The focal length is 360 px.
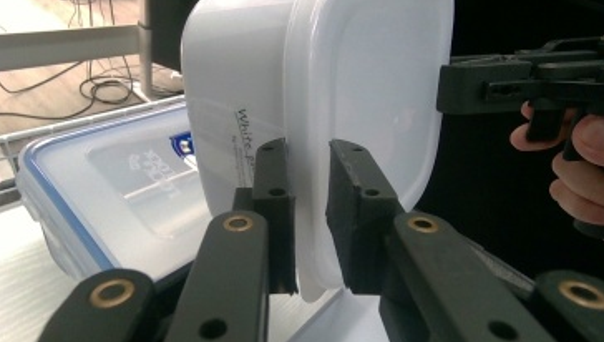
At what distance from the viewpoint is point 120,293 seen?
0.197 ft

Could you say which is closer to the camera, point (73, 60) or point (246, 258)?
point (246, 258)

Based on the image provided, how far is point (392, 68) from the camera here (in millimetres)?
170

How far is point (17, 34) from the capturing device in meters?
1.299

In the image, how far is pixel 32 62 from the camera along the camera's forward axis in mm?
1387

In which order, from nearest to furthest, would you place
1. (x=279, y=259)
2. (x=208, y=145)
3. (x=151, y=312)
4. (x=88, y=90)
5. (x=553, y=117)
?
1. (x=151, y=312)
2. (x=279, y=259)
3. (x=208, y=145)
4. (x=553, y=117)
5. (x=88, y=90)

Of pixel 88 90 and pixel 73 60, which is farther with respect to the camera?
pixel 88 90

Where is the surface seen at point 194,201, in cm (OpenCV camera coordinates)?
(-5.6, 1.6, 18.6)

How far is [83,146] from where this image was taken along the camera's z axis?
195mm

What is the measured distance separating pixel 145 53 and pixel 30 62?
1.585 feet

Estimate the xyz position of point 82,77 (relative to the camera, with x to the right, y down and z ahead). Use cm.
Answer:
(-120.0, -51.1, 191.0)

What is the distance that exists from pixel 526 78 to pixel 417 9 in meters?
0.065

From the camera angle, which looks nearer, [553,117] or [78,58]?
[553,117]

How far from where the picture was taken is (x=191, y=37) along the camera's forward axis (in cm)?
15.5

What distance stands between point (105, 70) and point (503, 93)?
2240 mm

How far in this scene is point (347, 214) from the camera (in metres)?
0.092

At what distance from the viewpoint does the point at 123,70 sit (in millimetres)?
2036

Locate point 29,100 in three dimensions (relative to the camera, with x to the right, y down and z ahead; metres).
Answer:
(-1.302, -0.336, 1.653)

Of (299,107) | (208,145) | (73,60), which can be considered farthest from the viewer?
(73,60)

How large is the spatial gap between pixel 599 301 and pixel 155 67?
2.401 metres

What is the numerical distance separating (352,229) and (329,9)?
0.226 ft

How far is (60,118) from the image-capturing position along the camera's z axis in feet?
5.288

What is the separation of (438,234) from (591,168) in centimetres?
18.7
